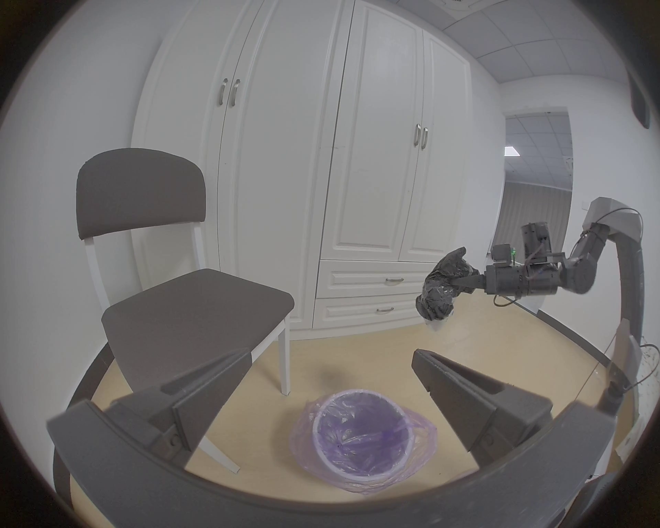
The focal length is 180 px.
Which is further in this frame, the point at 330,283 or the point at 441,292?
the point at 330,283

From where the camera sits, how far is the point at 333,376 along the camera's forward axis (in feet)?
2.27

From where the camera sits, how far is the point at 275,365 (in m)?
0.70

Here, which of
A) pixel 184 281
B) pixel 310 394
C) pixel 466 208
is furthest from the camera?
pixel 466 208

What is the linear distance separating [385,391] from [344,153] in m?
0.96

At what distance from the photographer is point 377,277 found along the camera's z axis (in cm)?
84.9

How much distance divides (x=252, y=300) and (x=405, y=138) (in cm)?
84.9

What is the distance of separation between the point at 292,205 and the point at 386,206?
1.305 feet

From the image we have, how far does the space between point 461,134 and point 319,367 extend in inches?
55.01

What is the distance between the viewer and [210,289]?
0.41m

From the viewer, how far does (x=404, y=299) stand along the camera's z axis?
3.166ft

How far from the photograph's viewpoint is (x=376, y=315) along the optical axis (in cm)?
95.2

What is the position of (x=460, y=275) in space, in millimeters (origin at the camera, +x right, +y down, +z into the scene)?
(262, 21, 309)

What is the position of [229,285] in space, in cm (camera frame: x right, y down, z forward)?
(-27.4, 5.5, 44.7)

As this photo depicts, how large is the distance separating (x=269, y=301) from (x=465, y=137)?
4.063 ft

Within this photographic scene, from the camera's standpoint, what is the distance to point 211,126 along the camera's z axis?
0.44 m

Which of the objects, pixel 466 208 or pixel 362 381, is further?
pixel 466 208

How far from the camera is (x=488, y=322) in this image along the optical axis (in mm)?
1154

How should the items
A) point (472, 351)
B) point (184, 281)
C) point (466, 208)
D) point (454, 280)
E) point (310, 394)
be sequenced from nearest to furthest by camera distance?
1. point (454, 280)
2. point (184, 281)
3. point (310, 394)
4. point (472, 351)
5. point (466, 208)

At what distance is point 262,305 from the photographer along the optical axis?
0.39m

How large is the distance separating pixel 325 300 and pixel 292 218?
397mm

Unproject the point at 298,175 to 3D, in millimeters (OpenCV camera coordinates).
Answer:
(-112, -324, 595)

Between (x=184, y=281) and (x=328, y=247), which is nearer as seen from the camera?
(x=184, y=281)
